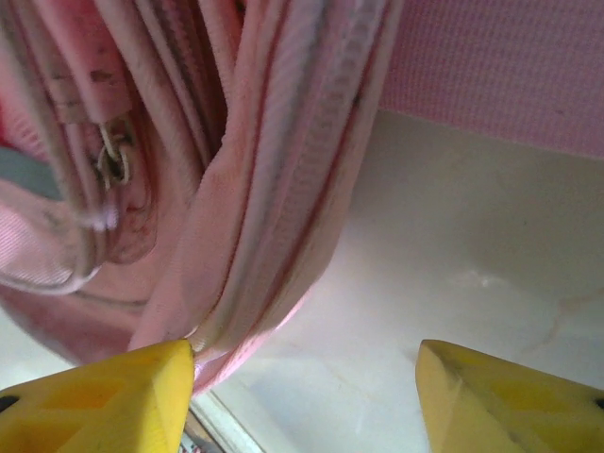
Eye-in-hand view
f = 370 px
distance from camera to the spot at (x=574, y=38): 6.0 cm
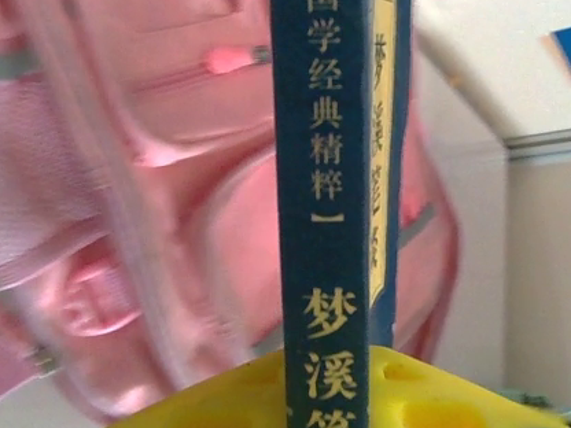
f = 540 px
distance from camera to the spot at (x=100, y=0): 23.6 cm
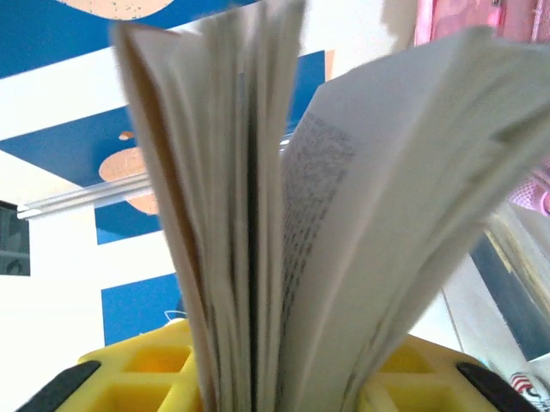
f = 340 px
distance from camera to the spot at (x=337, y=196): 6.4 cm
